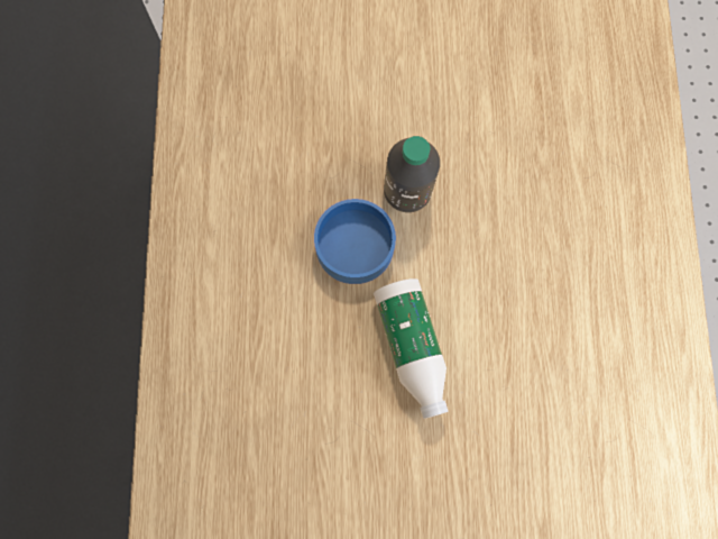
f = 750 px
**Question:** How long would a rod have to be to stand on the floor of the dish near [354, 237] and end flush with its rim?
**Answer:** 30 millimeters

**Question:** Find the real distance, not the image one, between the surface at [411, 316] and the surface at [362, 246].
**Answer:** 121 millimeters

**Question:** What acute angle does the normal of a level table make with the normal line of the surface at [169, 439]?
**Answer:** 0°

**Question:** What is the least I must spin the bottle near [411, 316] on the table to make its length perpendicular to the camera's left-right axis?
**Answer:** 19°

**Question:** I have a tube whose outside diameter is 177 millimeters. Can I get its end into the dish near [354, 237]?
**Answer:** no

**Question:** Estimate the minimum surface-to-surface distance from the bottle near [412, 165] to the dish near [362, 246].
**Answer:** 21 millimeters

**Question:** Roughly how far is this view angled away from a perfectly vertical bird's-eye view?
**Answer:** 14°

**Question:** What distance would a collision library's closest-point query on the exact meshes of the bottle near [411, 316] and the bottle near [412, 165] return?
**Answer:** 96 millimeters

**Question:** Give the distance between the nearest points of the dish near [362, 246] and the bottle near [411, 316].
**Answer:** 21 millimeters

